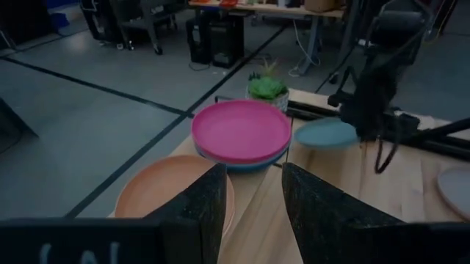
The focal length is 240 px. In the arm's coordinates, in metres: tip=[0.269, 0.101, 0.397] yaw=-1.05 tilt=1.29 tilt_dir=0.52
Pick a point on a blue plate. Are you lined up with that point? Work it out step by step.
Blue plate: pixel (246, 167)
Going straight down, the gripper lands: below the image
Error right in the image ≈ 0.000 m
Error up in the image ≈ 0.221 m
Image right, in the arm's axes = (cos(yaw), sin(yaw)) = (cos(-1.05), sin(-1.05)) = (0.498, -0.867)
Image up, in the arm's axes = (-sin(yaw), cos(yaw)) = (0.867, 0.498)
Move = error right * image right + error up * image up = 0.000 * (0.498, -0.867) + 0.221 * (0.867, 0.498) = (0.192, 0.110) m
New position = tip + move = (0.269, 0.101) + (0.192, 0.110) = (0.461, 0.211) m
Distance to move = sqrt(0.192^2 + 0.110^2) = 0.221 m
Lined up (within 0.02 m)? 0.221 >= 0.02, so no
